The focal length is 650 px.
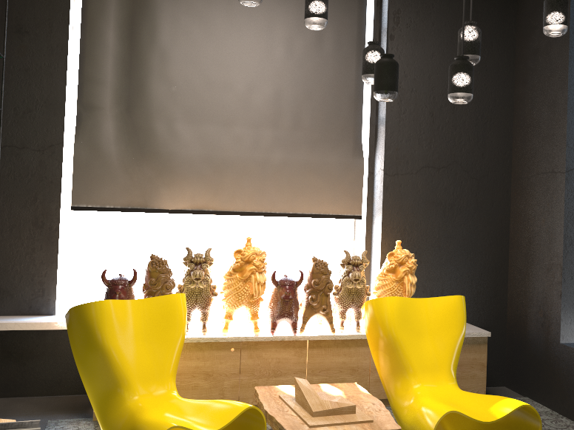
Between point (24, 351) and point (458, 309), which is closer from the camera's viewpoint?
point (458, 309)

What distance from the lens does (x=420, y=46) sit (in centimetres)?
501

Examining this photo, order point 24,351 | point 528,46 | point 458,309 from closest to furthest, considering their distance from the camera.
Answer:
point 458,309 < point 24,351 < point 528,46

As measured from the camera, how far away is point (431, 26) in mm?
5024

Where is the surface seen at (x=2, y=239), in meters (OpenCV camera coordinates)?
(-1.95, 0.16, 4.59)

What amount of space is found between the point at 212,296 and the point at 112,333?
1028mm

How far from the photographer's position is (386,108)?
16.3 ft

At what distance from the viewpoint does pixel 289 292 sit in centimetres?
432

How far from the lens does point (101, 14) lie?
4676 mm

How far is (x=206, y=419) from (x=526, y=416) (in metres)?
1.69

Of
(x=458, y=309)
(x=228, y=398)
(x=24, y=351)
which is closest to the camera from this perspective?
(x=458, y=309)

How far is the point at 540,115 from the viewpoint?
4862mm

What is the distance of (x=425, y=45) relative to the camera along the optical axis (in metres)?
5.02

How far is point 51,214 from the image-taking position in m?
4.65

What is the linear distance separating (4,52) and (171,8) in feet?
3.92

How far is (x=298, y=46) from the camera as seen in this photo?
5016 millimetres

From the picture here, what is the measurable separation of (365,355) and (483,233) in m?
1.45

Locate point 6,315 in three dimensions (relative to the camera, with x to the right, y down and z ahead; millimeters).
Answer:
(-1928, 686, 4614)

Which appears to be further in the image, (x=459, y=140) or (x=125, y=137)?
(x=459, y=140)

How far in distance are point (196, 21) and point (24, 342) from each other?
259cm

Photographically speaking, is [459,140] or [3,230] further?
[459,140]

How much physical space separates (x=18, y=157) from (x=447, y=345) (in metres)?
3.13

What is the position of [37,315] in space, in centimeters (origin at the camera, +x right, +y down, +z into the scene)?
(-173, 70, 466)
